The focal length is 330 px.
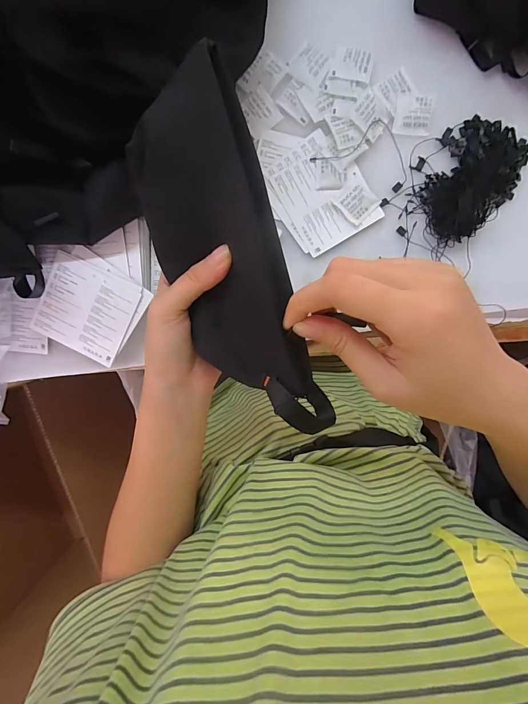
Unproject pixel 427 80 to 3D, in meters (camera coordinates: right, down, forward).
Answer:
(0.171, -0.284, 0.350)

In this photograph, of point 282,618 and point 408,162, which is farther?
point 408,162

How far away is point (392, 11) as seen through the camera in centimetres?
34.6

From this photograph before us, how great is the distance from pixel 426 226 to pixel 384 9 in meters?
0.22

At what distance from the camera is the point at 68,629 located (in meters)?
0.25

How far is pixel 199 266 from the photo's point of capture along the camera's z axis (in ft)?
0.68

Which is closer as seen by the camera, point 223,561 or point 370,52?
point 223,561

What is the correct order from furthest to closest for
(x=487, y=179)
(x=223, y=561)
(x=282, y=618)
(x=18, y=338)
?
(x=18, y=338) > (x=487, y=179) > (x=223, y=561) > (x=282, y=618)

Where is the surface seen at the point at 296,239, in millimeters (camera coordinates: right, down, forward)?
(36, -125, 372)

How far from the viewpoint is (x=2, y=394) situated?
0.41m

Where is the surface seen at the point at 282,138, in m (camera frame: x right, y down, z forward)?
(0.020, -0.233, 0.364)

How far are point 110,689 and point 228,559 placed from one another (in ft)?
0.28

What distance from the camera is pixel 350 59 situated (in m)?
0.35

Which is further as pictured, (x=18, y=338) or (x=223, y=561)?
(x=18, y=338)

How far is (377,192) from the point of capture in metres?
0.37

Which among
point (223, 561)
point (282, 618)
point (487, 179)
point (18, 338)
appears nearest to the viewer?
point (282, 618)

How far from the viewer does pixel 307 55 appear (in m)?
0.35

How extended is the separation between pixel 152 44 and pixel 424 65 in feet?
0.91

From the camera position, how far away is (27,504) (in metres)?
0.89

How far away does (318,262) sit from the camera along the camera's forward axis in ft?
1.23

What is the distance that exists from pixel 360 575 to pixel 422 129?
0.42 meters

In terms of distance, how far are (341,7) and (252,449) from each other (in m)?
0.46

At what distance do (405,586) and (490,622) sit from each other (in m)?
0.04
